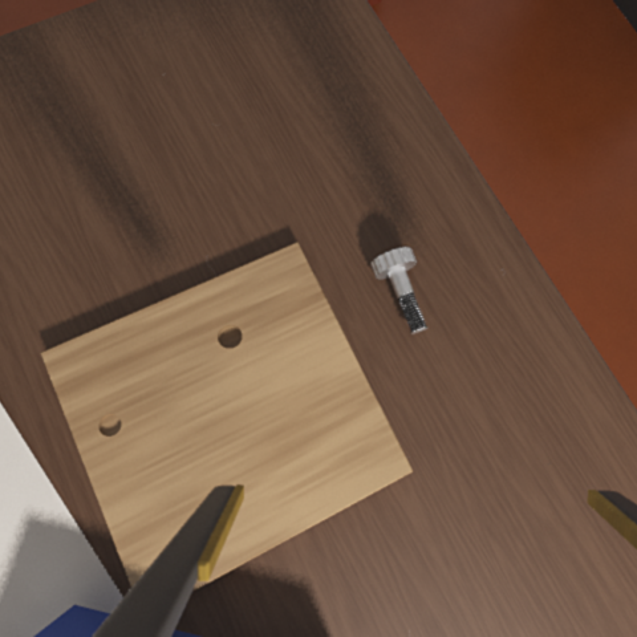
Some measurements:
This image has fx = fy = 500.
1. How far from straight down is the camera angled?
~13 degrees
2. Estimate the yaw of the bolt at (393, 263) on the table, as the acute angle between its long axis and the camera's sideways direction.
~71 degrees
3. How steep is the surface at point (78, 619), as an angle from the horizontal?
~90 degrees
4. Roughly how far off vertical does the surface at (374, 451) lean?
~90 degrees
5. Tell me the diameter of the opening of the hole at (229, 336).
~0.01 m
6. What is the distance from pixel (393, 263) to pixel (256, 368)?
~0.07 m
